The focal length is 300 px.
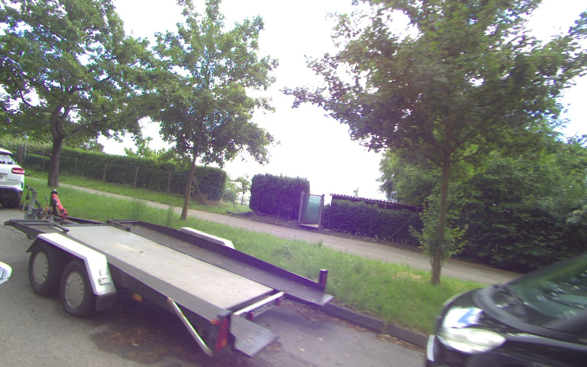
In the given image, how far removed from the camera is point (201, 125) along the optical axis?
879 centimetres

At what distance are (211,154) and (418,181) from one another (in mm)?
9438

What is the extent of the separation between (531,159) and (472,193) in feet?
22.5

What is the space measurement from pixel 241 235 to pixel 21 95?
11891mm

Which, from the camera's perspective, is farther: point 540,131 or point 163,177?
point 163,177

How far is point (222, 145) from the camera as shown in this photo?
381 inches

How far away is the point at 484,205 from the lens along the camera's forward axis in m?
11.6

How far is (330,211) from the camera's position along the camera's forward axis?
51.0ft

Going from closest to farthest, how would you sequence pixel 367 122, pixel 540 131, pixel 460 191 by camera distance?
pixel 367 122
pixel 540 131
pixel 460 191

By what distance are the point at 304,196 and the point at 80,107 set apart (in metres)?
10.7

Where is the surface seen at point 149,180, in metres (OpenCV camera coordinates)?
(-10.36, -0.79, 21.59)

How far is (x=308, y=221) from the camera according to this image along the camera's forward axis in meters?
15.9

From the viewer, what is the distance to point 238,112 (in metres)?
7.47

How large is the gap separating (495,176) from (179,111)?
1146 centimetres

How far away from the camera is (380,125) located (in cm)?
563

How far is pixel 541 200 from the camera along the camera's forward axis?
10923 mm

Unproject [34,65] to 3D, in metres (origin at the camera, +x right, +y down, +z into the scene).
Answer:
(-7.76, -3.62, 8.99)

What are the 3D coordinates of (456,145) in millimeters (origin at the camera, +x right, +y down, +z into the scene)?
(3358, -925, 6267)

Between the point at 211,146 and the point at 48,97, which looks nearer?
the point at 211,146

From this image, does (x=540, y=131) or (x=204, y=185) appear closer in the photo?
(x=540, y=131)

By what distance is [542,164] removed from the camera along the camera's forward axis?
18.3 ft

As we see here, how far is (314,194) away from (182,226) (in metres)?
8.77

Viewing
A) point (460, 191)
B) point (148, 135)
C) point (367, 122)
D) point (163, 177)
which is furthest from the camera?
point (148, 135)
